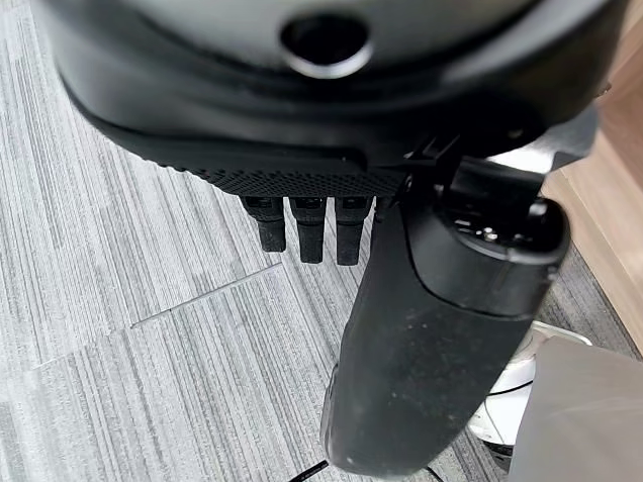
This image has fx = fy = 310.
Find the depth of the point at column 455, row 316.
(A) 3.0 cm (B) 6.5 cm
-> (B) 6.5 cm
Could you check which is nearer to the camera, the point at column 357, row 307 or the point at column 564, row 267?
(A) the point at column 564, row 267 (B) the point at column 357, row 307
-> (B) the point at column 357, row 307
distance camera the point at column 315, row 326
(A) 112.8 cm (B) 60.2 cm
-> (B) 60.2 cm
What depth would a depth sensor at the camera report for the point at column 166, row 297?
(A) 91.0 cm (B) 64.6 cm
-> (B) 64.6 cm
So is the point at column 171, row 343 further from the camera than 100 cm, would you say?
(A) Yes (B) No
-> (B) No
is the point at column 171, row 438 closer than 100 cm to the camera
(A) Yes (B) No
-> (A) Yes
